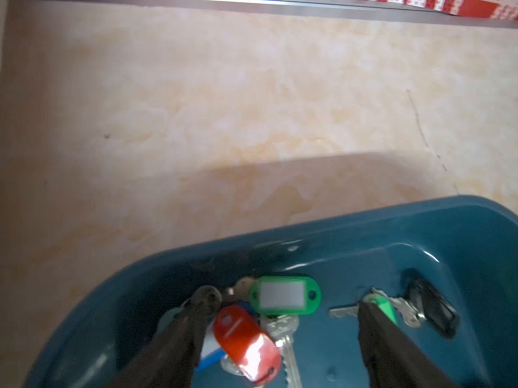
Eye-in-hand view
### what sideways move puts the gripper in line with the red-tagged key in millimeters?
left 20 mm

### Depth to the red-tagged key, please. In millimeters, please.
about 130 mm

